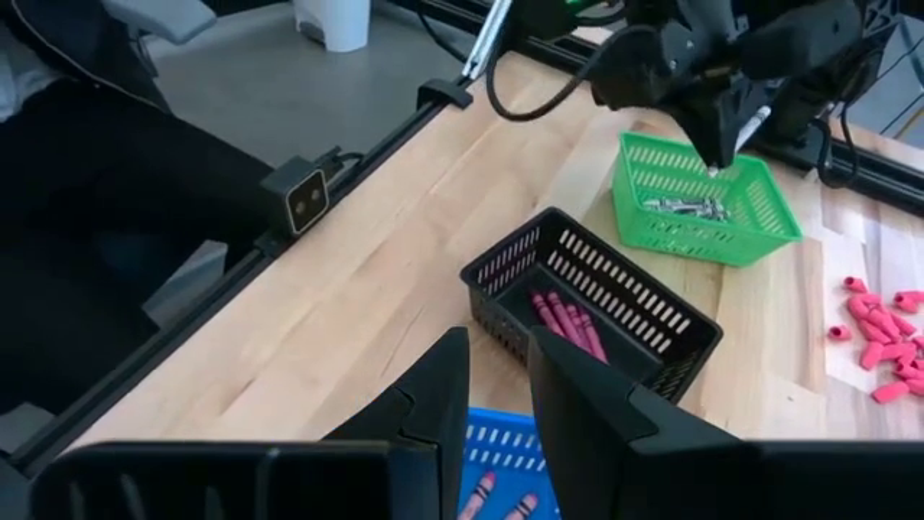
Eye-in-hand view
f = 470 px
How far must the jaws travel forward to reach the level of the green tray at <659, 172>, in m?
That'd be 0.394 m.
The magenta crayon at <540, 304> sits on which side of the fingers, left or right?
For the magenta crayon at <540, 304>, it's right.
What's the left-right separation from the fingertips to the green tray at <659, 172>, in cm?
19.5 cm to the right, approximately.
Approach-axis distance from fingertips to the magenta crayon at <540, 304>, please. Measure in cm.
Approx. 23.8 cm.
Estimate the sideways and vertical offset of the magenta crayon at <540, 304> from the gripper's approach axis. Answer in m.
Move 0.051 m to the right and 0.103 m down.
